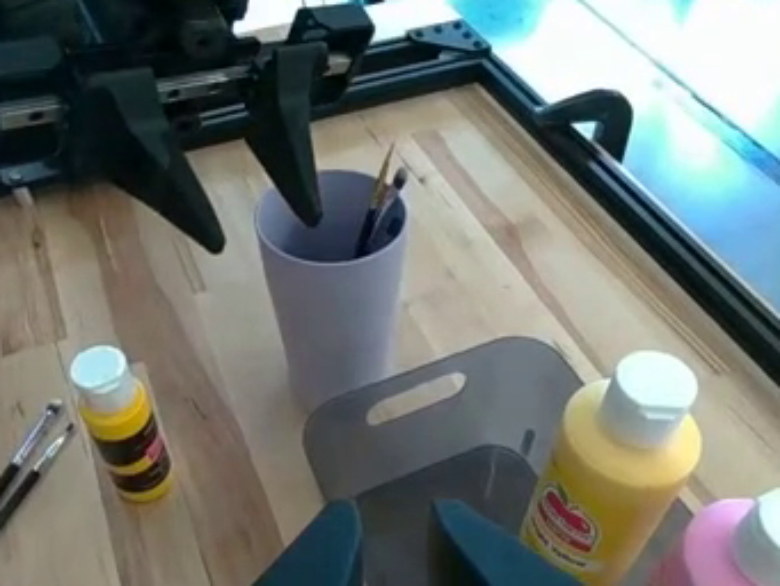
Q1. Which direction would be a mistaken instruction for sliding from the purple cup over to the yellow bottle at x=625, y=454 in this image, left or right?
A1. Left

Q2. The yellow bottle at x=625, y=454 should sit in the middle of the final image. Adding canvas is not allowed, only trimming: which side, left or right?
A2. Left

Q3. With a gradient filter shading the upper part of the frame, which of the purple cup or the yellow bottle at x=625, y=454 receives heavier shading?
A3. The purple cup

